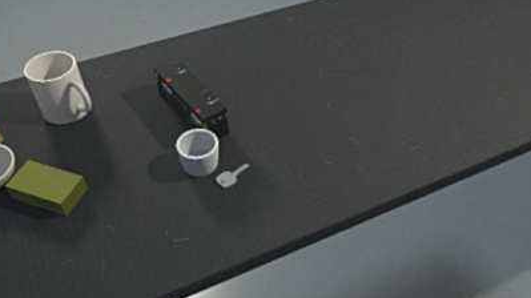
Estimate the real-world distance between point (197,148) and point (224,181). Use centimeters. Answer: About 7.6cm.
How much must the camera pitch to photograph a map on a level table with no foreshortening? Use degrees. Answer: About 43 degrees.
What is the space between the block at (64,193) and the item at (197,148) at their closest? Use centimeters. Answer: About 13.6cm.
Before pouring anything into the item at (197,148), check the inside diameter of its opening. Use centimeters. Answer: About 5.2cm.
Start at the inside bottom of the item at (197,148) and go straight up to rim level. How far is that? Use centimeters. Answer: About 3.9cm.
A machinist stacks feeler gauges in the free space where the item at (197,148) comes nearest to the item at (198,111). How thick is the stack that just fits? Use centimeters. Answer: About 0.7cm.
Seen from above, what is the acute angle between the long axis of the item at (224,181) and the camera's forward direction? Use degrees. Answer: About 48 degrees.
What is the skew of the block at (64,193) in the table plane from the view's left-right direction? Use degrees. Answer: About 20 degrees.
